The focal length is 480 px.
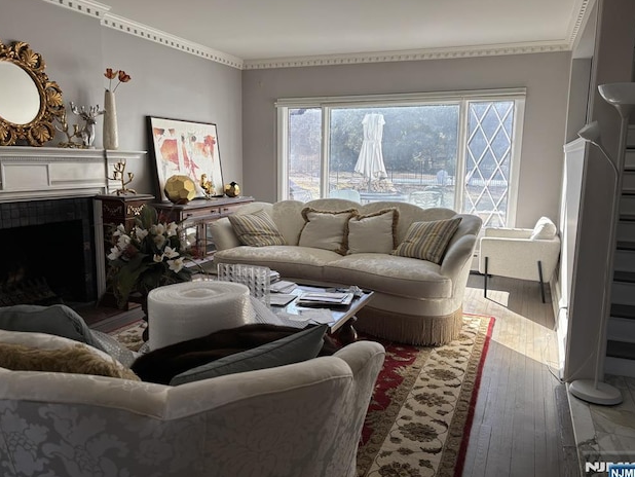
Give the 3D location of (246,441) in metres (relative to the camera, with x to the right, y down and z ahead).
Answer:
(-0.13, 0.38, 0.90)

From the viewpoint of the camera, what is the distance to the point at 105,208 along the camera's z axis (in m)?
4.02

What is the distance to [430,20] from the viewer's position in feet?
14.2

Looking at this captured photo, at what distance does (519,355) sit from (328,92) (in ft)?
13.2

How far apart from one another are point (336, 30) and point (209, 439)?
454 centimetres

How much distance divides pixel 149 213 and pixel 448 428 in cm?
179

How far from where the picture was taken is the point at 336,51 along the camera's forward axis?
567 centimetres

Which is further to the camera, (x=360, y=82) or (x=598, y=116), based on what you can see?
(x=360, y=82)

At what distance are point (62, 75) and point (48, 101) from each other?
304mm

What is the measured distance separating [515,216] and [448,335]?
2557 mm

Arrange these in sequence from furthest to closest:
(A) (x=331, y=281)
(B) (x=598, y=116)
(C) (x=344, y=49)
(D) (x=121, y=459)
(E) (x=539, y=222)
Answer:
1. (C) (x=344, y=49)
2. (E) (x=539, y=222)
3. (A) (x=331, y=281)
4. (B) (x=598, y=116)
5. (D) (x=121, y=459)

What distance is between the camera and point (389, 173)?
5942 millimetres

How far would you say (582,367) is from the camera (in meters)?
2.60

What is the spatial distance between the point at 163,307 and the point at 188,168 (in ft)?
13.6

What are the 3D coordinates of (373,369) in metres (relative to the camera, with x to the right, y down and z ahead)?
(0.14, 0.33, 1.23)

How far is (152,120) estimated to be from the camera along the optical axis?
195 inches

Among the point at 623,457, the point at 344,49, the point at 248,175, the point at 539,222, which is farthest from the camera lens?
the point at 248,175

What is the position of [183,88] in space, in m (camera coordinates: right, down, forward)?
(-1.50, -1.67, 5.41)

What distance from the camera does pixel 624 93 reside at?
2.17 m

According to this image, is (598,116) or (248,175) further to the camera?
(248,175)

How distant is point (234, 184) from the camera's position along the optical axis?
5838 millimetres

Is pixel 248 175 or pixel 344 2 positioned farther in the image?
pixel 248 175

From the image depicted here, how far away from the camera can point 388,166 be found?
593 centimetres
